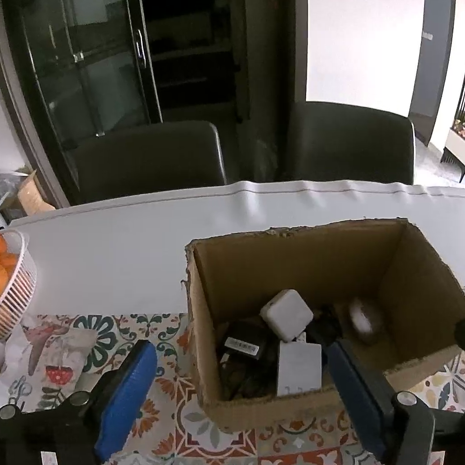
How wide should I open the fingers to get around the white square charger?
2 inches
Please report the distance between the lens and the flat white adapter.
11 inches
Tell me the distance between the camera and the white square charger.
11 inches
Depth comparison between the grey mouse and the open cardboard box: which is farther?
the grey mouse
